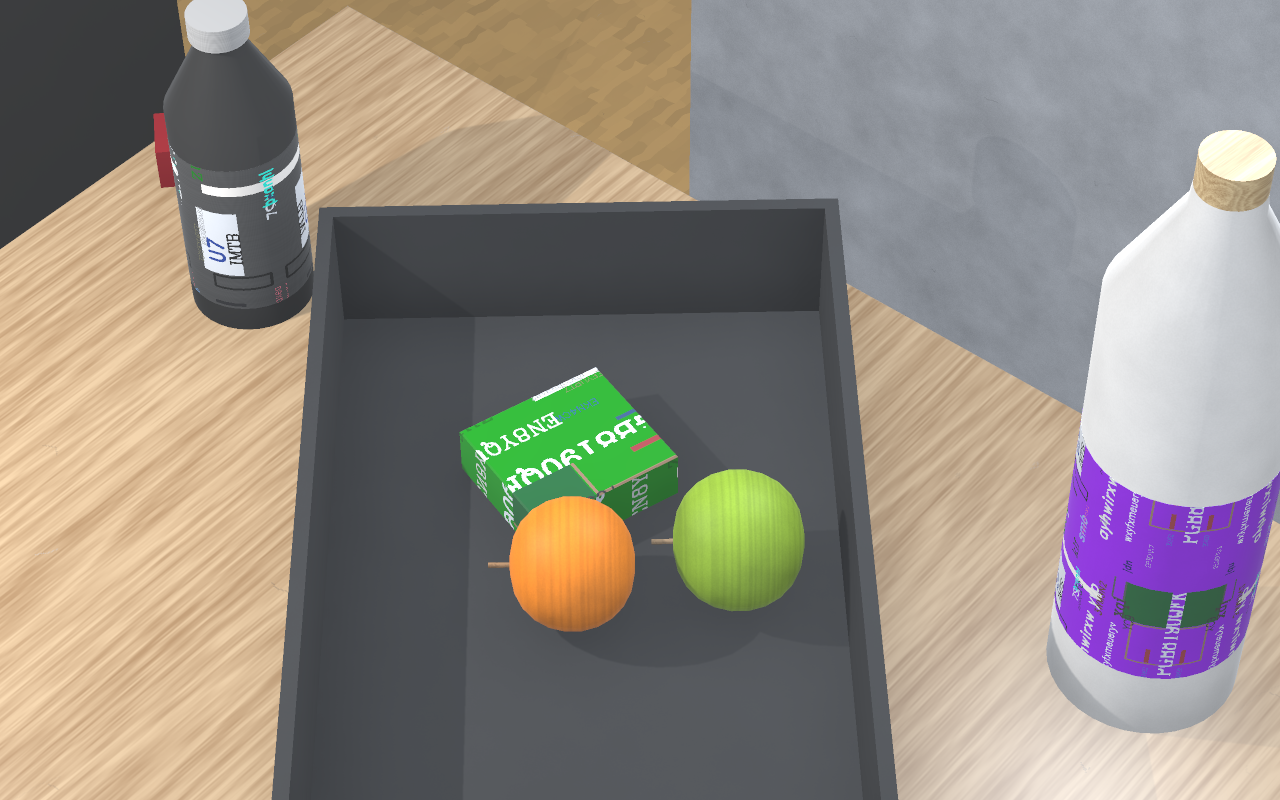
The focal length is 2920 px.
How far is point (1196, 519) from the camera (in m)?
1.22
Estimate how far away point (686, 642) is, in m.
1.36
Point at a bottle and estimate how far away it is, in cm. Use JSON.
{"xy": [1175, 455], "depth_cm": 119.6}
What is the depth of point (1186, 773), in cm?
131.3
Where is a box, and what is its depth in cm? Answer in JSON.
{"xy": [570, 452], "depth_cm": 140.8}
